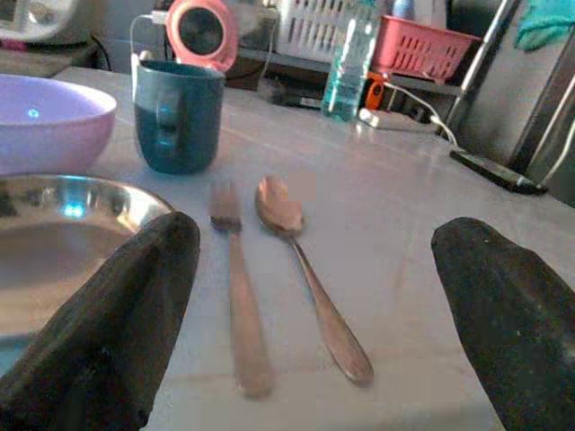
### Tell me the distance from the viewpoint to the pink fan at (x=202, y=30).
About 66.0 cm

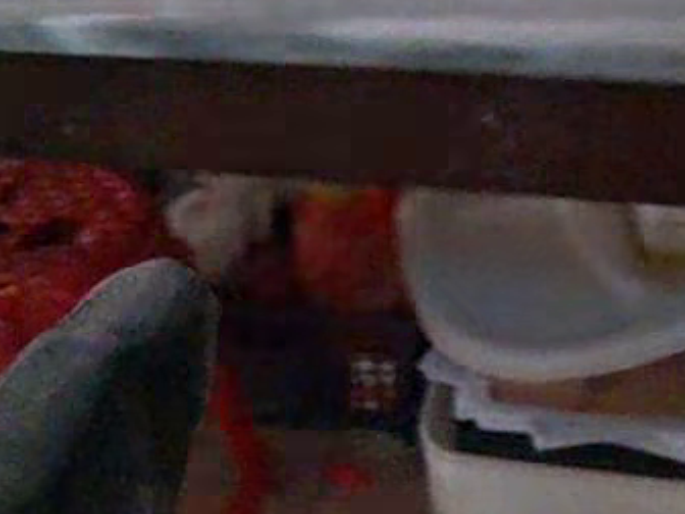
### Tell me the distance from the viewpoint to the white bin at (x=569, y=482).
About 77.4 cm

